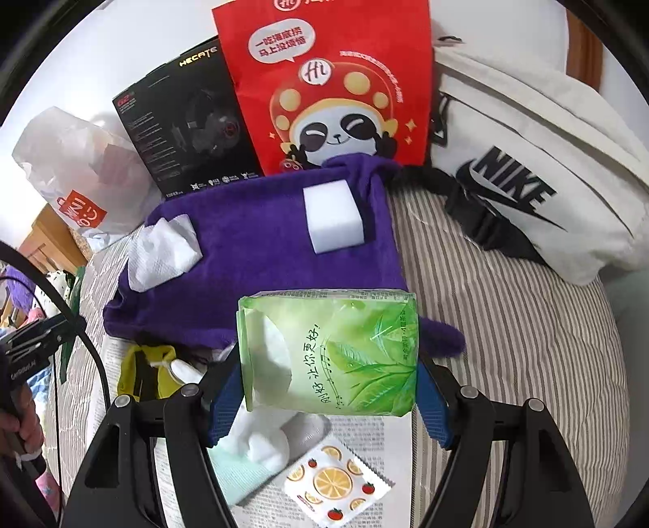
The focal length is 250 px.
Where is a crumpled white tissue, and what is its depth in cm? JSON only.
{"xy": [162, 252], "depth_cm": 26.1}
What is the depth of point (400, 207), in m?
0.281
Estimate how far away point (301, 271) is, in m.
0.240
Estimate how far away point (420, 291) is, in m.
0.219
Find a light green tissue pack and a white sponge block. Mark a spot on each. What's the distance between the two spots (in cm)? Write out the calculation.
Light green tissue pack: pixel (333, 353), depth ≈ 9.2 cm
White sponge block: pixel (331, 217), depth ≈ 23.0 cm
Difference across the image ≈ 8.5 cm
Depth difference = 23.0 - 9.2 = 13.8 cm
Straight-line distance = √(difference across the image² + depth difference²) = √(8.5² + 13.8²) = 16.2 cm
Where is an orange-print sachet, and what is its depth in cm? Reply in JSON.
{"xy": [337, 483], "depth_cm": 13.4}
